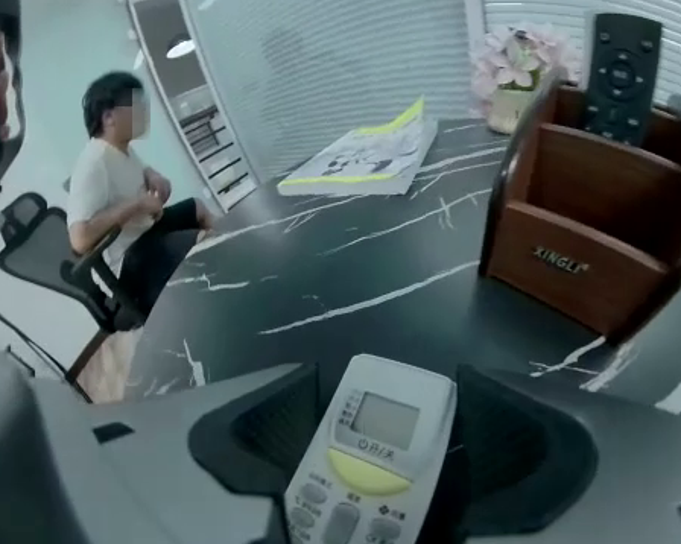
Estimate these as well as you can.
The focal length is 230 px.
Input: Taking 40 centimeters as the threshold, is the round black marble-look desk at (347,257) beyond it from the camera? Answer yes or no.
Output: No.
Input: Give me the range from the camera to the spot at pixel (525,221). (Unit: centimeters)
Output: 8.9
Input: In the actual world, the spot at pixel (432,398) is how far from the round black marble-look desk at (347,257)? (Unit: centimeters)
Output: 12.8
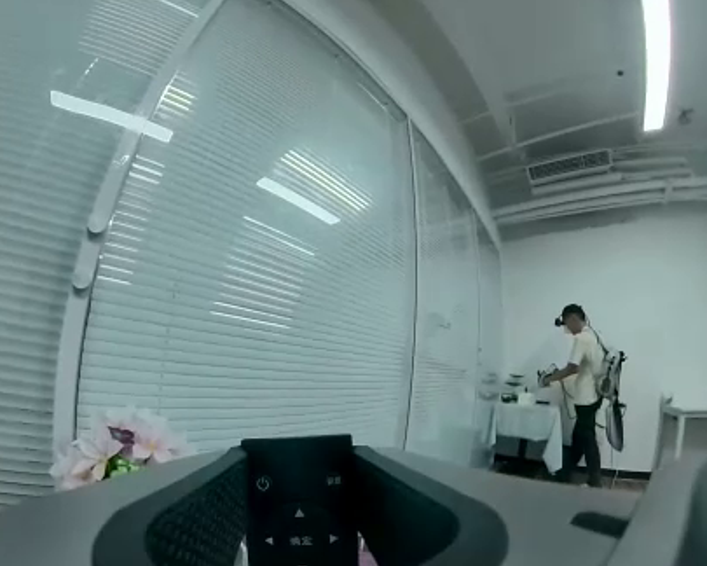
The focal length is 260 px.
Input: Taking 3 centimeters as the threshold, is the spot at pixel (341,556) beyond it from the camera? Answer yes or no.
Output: Yes.
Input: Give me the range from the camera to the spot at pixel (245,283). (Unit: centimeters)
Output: 55.2
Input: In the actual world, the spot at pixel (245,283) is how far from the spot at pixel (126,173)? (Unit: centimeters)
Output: 33.0
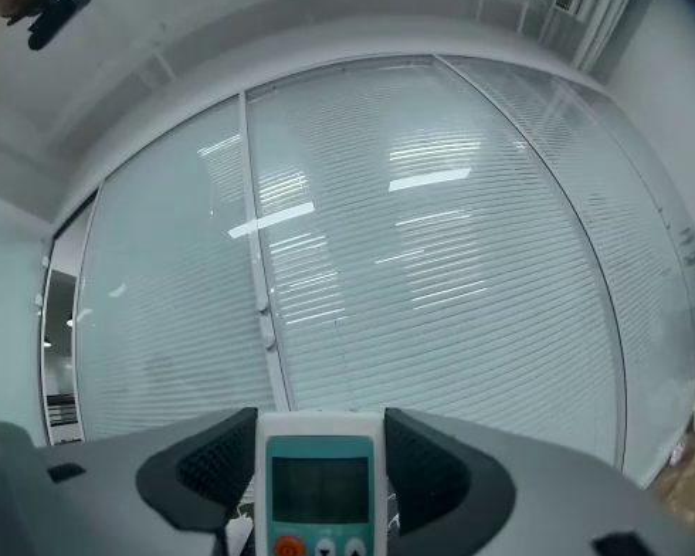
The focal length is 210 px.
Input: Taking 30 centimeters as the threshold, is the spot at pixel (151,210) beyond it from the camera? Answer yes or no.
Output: Yes.
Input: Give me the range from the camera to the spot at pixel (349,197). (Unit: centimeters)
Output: 63.2
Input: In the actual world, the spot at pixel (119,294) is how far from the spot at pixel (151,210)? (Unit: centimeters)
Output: 37.6
